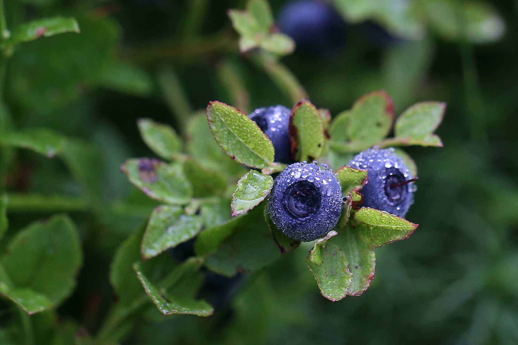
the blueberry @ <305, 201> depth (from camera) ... 0.081 meters
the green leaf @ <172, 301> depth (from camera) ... 0.091 meters
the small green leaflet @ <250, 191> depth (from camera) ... 0.081 meters
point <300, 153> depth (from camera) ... 0.089 meters
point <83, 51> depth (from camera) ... 0.124 meters
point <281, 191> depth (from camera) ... 0.081 meters
